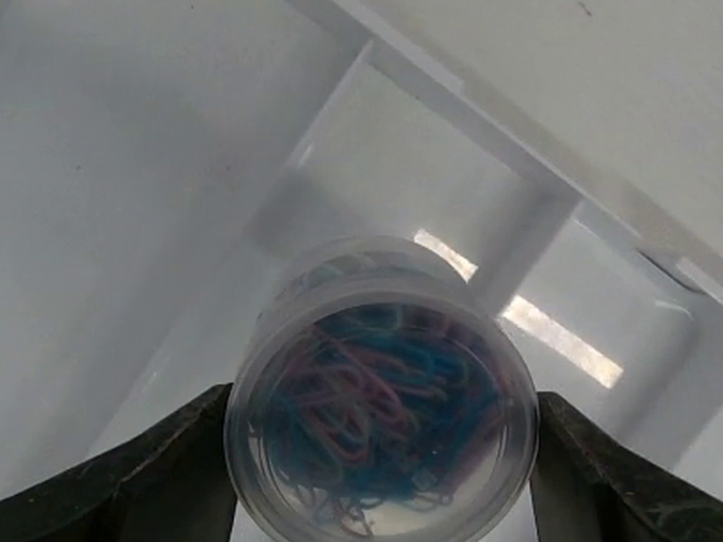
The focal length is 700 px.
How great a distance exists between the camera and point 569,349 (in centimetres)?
25.2

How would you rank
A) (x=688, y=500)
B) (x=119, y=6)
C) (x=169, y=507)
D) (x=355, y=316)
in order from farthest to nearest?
1. (x=119, y=6)
2. (x=355, y=316)
3. (x=169, y=507)
4. (x=688, y=500)

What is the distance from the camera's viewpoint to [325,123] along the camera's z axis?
0.241 meters

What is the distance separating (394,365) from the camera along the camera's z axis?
128 mm

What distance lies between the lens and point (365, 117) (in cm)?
24.1

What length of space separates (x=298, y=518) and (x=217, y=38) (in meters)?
0.167

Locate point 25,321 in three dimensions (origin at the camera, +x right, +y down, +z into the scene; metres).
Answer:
(-0.114, 0.018, 0.243)

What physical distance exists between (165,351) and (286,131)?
8.6cm

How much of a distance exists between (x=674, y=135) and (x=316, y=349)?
18.3cm

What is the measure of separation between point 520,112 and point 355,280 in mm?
135

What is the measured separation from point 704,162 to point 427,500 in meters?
0.186

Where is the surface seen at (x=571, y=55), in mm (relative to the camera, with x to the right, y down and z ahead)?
(74, -75, 245)

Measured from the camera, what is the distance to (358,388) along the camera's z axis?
12.8cm

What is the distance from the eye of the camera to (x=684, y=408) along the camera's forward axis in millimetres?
253

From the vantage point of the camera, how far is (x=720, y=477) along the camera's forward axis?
0.854 feet

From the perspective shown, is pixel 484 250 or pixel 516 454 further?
pixel 484 250

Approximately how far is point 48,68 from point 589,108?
0.597ft

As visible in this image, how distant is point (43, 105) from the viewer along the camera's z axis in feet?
0.780

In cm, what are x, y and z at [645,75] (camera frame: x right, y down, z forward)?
(10.2, -7.0, 24.7)

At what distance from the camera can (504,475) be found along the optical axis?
12.9cm

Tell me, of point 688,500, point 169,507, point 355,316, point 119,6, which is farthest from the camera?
point 119,6

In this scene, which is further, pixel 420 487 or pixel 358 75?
pixel 358 75

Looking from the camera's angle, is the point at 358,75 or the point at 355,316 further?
the point at 358,75
